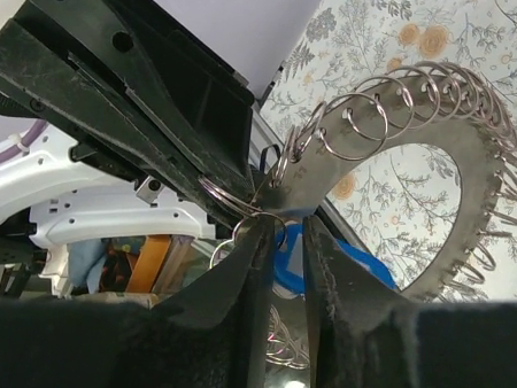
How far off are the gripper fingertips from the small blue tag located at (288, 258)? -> 1.3 centimetres
